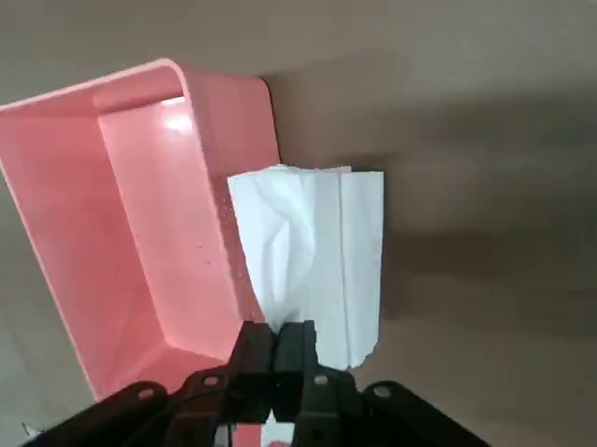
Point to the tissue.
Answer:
(312,251)

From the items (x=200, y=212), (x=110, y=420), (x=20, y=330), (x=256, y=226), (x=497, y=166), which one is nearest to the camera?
(x=110, y=420)

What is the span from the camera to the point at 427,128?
0.25 metres

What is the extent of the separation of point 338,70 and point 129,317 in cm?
36.5

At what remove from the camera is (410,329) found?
1.003 ft

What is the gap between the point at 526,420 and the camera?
0.29 m

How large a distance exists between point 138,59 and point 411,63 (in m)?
0.26

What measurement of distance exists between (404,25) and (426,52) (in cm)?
2.3

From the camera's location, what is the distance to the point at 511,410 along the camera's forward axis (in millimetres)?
289

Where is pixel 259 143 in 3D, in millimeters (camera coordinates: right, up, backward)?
(-31, 63, -272)

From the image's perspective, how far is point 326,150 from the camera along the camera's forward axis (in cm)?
28.5

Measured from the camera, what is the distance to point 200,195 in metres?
0.36

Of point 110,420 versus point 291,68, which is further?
point 291,68

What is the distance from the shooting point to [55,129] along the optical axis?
354mm

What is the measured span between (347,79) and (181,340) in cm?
37.2

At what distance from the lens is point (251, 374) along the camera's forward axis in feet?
0.36

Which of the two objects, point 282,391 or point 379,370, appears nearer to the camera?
point 282,391

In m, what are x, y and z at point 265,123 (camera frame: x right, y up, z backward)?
(-0.028, 0.081, -0.281)
